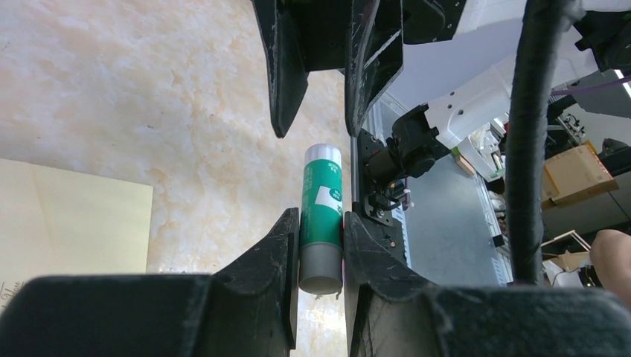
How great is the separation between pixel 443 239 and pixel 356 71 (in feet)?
1.894

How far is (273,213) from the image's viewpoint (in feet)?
1.312

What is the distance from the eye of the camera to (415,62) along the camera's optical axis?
2.472 feet

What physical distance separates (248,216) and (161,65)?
21.3cm

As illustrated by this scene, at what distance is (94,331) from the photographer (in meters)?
0.030

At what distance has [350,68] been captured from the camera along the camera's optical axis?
0.162 metres

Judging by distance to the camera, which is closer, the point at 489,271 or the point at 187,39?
the point at 187,39

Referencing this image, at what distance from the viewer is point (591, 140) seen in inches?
146.29

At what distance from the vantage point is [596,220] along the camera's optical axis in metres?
3.840

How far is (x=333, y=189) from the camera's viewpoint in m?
0.148

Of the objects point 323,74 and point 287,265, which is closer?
point 287,265

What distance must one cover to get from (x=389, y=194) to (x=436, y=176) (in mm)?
269

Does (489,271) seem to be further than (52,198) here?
Yes

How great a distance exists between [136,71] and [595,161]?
171.26 inches

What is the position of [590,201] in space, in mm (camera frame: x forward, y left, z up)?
(3692, -3132, -263)

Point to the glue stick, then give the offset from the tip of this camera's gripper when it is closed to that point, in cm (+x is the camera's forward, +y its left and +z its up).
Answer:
(321, 216), offset (-1.4, 0.0, 0.4)

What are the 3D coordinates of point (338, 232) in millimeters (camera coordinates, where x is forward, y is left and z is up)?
(132, -7, -22)

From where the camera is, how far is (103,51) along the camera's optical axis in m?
0.342
